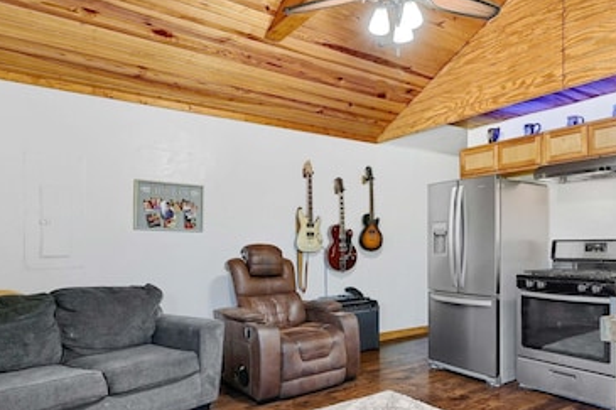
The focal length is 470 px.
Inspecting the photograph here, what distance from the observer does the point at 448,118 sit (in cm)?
447

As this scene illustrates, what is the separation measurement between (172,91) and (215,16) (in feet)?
3.04

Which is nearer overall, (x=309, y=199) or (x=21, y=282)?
(x=21, y=282)

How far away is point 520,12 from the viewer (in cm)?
382

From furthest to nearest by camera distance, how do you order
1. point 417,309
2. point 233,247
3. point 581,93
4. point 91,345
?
point 417,309, point 233,247, point 581,93, point 91,345

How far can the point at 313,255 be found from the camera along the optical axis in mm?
4969

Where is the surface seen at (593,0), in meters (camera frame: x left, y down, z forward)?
(-2.04, -1.45, 3.31)

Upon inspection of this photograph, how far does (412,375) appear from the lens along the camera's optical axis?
3912mm

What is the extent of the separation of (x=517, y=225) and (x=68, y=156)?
11.7ft

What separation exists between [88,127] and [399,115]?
296 centimetres

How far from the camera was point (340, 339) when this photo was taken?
142 inches

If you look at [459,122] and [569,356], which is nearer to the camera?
[569,356]

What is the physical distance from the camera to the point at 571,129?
3578 mm

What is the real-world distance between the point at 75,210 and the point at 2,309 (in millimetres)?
1089

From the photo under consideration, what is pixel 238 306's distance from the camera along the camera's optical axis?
396cm

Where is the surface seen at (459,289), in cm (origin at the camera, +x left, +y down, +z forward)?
(-131, 73, 392)

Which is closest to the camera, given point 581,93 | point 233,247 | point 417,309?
point 581,93

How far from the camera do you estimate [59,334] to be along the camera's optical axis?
120 inches

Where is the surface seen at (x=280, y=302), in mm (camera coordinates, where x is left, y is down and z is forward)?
(211, 842, 4022)

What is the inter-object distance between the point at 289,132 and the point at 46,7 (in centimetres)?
227

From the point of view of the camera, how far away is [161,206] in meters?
4.21

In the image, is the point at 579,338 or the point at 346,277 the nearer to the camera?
the point at 579,338

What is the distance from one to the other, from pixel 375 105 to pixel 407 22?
2210mm
